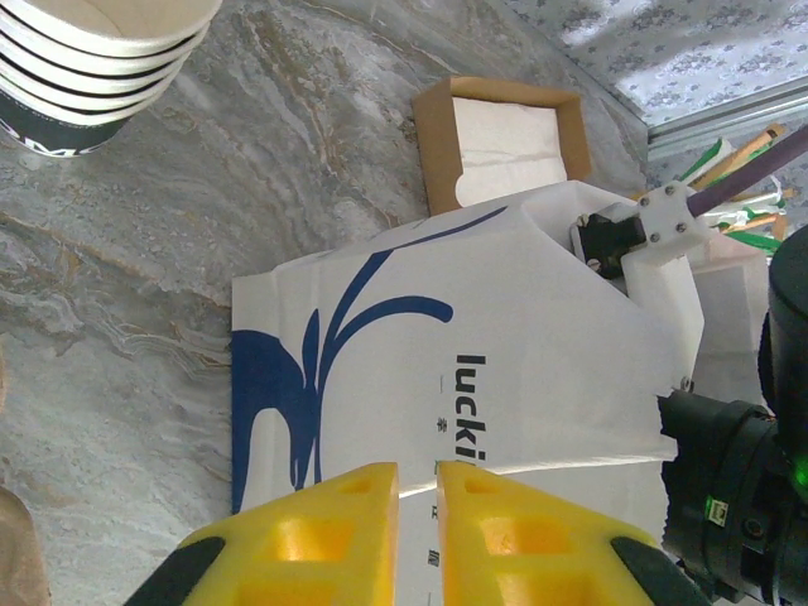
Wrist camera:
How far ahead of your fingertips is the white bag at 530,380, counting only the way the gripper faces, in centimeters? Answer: About 7.5 centimeters.
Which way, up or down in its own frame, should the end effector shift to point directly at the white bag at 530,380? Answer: It's down.
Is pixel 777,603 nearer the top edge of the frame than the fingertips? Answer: No.
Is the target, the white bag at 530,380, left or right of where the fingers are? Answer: I'm going with right.
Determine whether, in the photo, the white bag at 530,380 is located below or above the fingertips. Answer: In the photo, the white bag at 530,380 is above the fingertips.
